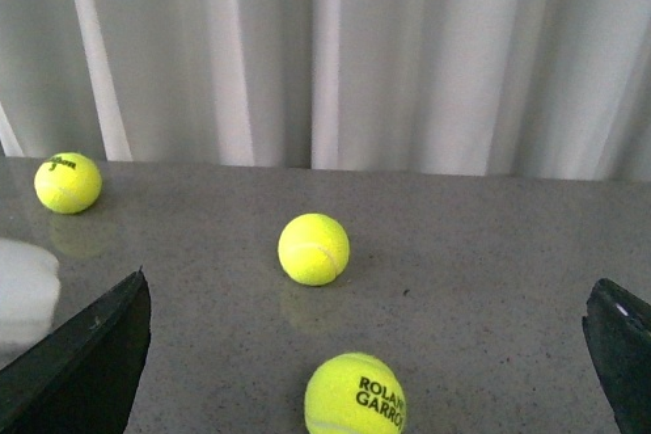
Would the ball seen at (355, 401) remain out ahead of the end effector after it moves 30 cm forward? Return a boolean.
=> false
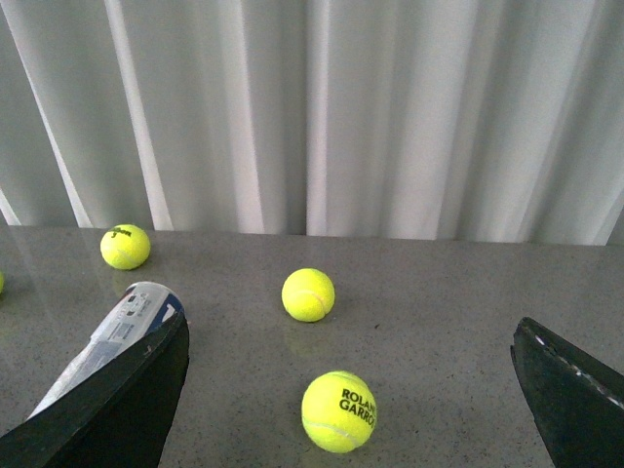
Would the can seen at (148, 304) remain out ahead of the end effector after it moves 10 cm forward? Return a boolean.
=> true
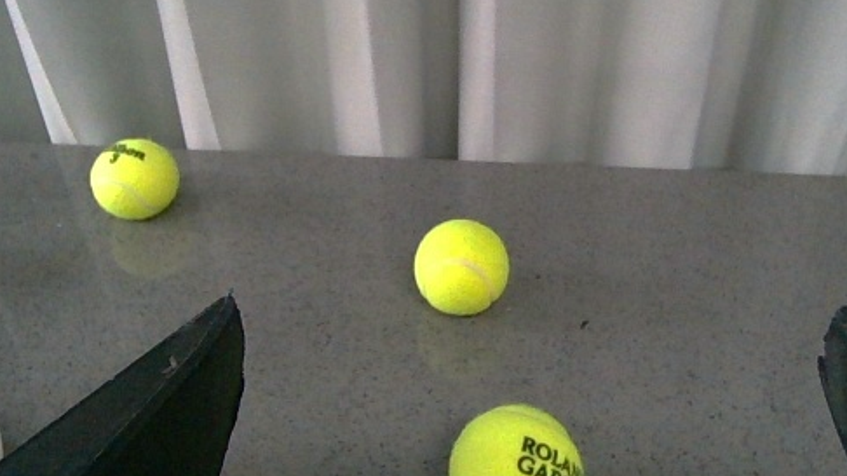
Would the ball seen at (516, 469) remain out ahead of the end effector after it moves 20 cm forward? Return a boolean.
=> false
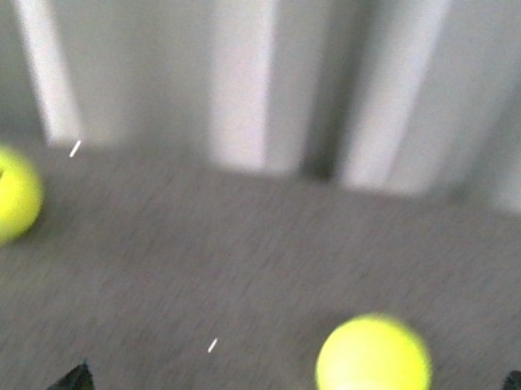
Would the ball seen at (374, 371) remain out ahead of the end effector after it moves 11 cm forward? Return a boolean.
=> true
